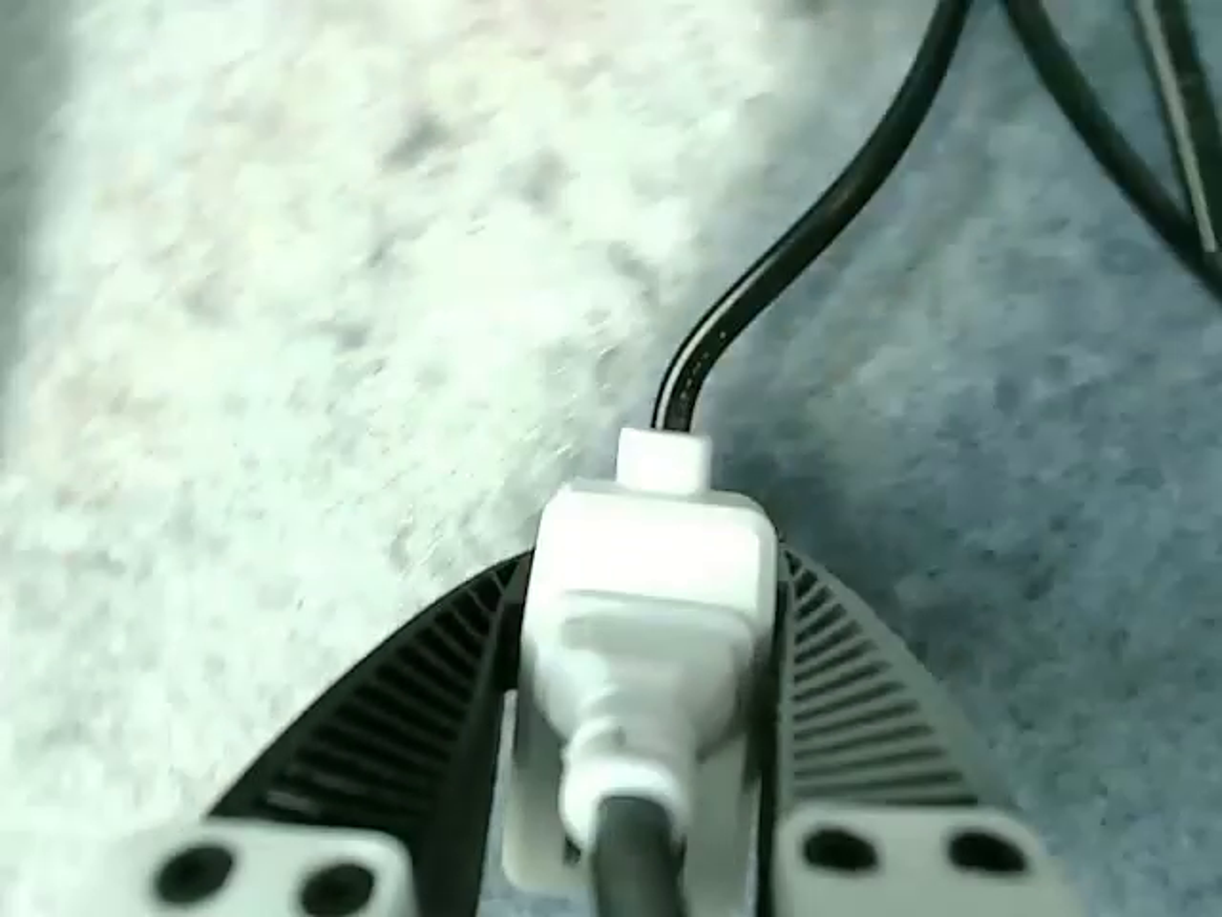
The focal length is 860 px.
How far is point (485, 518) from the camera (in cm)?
13.9
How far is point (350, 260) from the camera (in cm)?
12.2
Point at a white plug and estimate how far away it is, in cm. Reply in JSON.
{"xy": [652, 593], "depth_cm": 10.5}
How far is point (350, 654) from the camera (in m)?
0.15
